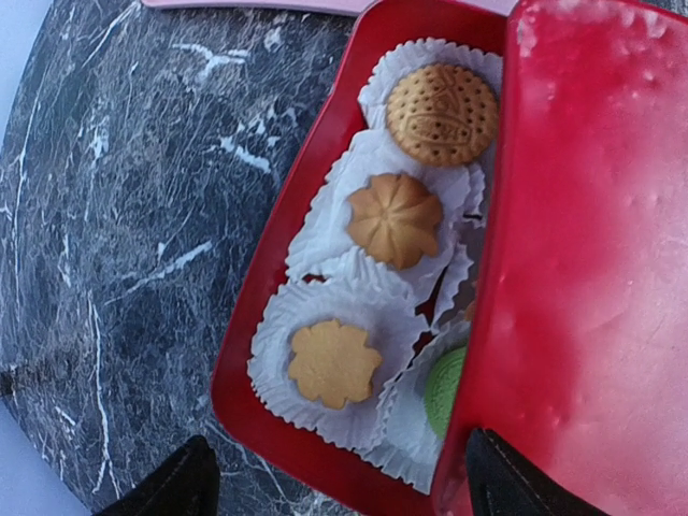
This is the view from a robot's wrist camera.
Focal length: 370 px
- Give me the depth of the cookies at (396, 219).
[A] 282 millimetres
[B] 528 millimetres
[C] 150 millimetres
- [C] 150 millimetres
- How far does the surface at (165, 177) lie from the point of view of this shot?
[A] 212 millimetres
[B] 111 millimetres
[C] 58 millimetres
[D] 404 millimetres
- [A] 212 millimetres
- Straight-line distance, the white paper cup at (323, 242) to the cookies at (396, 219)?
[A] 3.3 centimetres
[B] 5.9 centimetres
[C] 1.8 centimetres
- [A] 3.3 centimetres
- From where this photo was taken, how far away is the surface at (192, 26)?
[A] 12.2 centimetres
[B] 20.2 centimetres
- [B] 20.2 centimetres
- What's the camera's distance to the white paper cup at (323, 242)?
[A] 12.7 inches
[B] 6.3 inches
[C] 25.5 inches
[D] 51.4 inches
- [B] 6.3 inches
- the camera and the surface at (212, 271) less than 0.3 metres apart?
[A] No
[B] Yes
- [B] Yes
